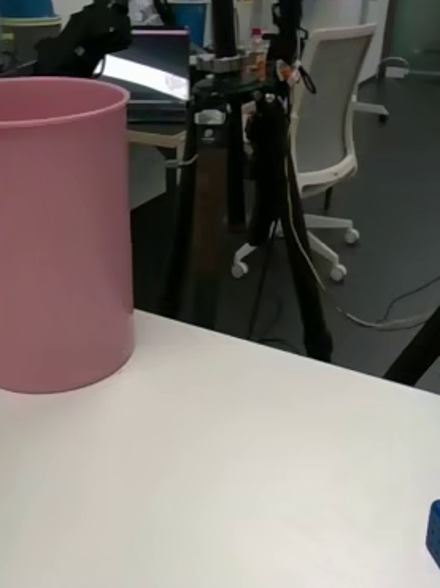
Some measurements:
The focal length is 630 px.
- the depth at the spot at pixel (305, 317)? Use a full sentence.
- The spot at pixel (305, 317) appears at a camera distance of 1.141 meters.
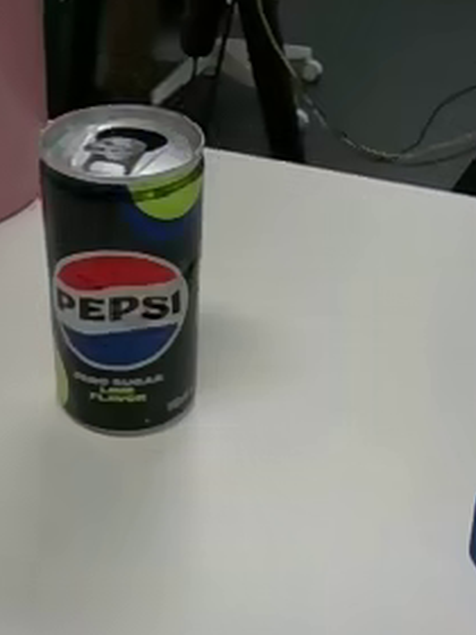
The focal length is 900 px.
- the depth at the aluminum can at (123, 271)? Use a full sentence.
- The aluminum can at (123, 271) appears at a camera distance of 0.273 meters.
